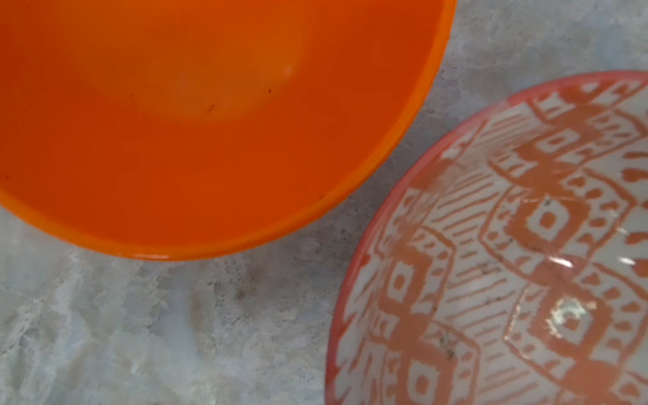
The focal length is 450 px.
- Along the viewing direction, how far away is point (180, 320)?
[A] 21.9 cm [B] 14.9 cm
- [B]
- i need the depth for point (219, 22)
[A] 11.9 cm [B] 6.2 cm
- [A]
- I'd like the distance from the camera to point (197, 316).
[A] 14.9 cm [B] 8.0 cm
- [A]
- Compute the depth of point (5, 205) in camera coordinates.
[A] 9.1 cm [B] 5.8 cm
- [A]
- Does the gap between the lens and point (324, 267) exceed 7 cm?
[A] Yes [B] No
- [A]
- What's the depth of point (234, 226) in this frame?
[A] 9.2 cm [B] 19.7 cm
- [A]
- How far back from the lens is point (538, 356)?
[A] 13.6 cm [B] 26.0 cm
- [A]
